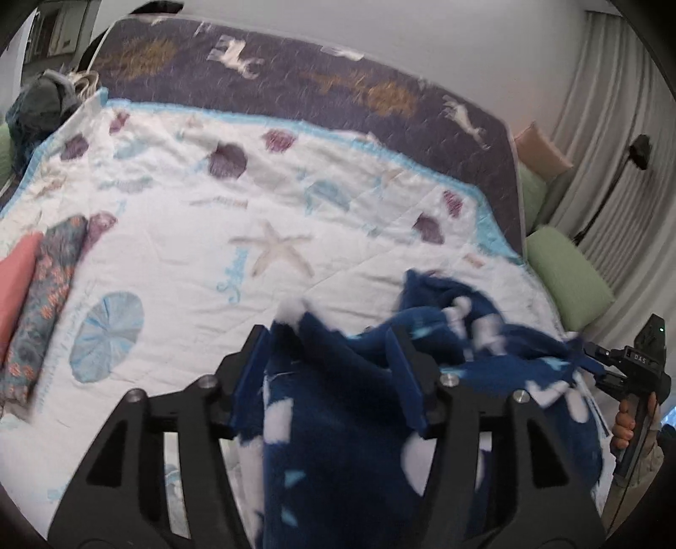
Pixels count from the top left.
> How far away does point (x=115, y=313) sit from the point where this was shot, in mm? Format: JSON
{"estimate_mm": 194}
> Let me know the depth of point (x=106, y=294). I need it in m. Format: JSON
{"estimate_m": 0.209}
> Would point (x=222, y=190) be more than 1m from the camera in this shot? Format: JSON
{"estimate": false}
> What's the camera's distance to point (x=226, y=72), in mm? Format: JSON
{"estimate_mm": 643}
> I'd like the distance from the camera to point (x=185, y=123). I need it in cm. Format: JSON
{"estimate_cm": 54.5}
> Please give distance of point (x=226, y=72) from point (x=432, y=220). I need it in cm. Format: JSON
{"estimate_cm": 81.8}
